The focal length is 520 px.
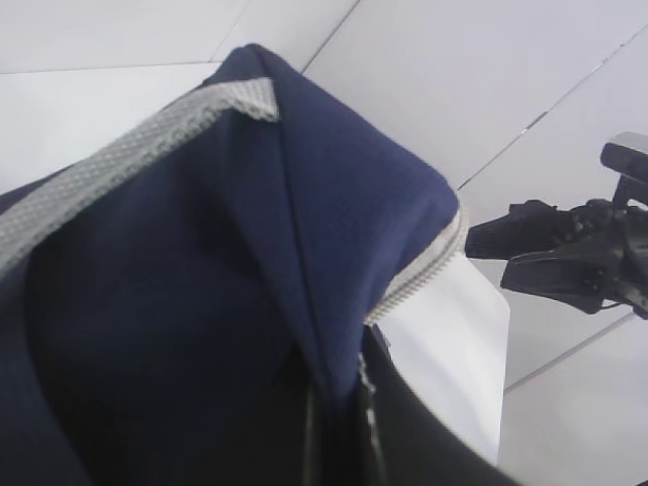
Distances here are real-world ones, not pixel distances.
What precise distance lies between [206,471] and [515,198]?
2.676ft

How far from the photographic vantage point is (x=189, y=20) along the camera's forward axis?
1.770ft

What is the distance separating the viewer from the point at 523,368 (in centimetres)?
89.1

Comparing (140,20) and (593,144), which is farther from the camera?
(593,144)

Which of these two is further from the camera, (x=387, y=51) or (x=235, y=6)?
(x=387, y=51)

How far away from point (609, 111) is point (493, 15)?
212mm

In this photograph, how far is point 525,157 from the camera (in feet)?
2.58

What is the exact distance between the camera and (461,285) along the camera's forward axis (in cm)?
76.4

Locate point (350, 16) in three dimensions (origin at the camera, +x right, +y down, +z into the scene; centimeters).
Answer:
(4.3, -36.5, 83.0)

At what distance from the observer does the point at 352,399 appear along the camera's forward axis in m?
0.09

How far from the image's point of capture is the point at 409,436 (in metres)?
0.07

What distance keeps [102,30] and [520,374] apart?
80.3cm

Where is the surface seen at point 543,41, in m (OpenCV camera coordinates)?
(0.310, -0.284, 0.730)

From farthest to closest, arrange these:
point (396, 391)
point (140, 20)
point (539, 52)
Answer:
point (539, 52), point (140, 20), point (396, 391)

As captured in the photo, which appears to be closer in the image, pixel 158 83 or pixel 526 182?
pixel 158 83

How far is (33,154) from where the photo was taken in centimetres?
37.8

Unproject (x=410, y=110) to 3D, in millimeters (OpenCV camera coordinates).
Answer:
(141, -216, 839)

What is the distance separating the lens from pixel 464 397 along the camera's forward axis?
57.4 cm

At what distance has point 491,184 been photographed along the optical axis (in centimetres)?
82.2

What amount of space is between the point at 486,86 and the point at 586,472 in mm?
670

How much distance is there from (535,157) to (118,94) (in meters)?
0.59

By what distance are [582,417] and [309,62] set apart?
75.0cm

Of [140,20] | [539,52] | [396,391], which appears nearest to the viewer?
[396,391]
